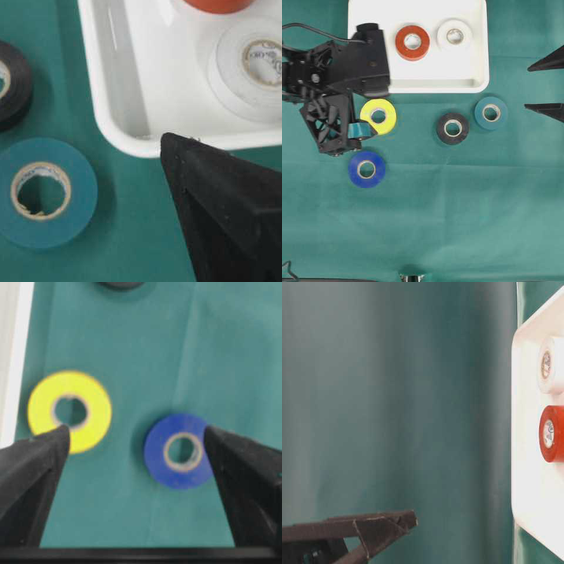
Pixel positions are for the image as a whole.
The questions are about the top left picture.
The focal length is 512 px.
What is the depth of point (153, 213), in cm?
33.0
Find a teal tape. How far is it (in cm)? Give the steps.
Position in the image: (74, 204)
Edges: (23, 140), (58, 246)
Apparent size = √((58 − 23)² + (246 − 140)²) = 112 px
True size ≈ 7.1 cm
Depth = focal length × true size ÷ apparent size = 512 × 7.1 ÷ 112 = 32.5 cm
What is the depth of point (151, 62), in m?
0.374
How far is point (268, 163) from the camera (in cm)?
35.0
